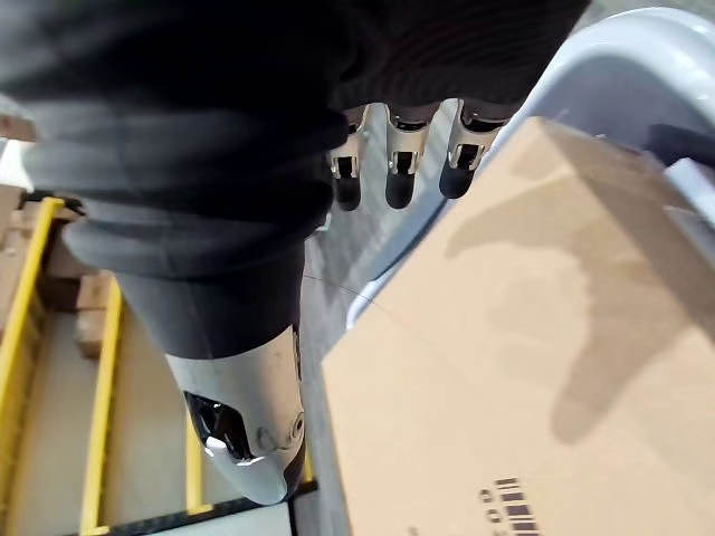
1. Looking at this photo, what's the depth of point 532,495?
About 15.3 cm.
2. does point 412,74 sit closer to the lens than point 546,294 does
Yes.
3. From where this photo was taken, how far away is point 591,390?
About 13.4 cm.
